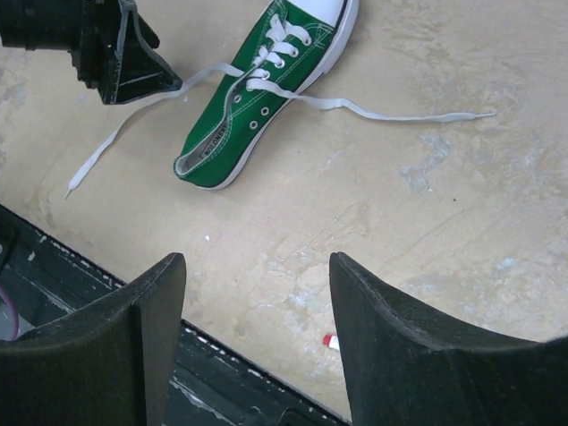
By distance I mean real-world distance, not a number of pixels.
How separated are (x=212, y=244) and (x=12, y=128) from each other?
1.123ft

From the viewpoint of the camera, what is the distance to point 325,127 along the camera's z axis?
1.348 ft

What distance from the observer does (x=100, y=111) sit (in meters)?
0.480

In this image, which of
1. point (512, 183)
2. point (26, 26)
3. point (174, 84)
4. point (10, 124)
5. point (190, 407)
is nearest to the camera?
point (26, 26)

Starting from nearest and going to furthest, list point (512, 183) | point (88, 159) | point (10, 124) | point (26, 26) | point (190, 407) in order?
1. point (26, 26)
2. point (512, 183)
3. point (190, 407)
4. point (88, 159)
5. point (10, 124)

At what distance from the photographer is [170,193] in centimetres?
45.0

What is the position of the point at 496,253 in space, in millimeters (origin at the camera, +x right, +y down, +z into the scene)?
(195, 38, 366)

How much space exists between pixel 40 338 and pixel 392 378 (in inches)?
2.67

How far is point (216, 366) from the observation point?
421 millimetres

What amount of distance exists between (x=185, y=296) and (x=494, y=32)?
41.3cm

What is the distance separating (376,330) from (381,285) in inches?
0.82

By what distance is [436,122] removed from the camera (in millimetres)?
385

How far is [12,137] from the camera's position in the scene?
514 mm

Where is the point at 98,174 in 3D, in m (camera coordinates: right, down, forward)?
(-0.234, -0.049, 0.476)

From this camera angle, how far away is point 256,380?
0.410 m

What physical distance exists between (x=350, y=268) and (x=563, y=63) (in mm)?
365

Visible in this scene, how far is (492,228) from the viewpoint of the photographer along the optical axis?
1.208 ft

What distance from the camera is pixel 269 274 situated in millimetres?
416

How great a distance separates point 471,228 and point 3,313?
577 millimetres

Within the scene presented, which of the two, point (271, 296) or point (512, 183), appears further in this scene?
point (271, 296)

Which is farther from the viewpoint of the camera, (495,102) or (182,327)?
(182,327)

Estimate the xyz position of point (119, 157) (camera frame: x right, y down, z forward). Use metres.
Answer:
(-0.204, -0.068, 0.470)

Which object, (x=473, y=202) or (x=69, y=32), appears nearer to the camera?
(x=69, y=32)
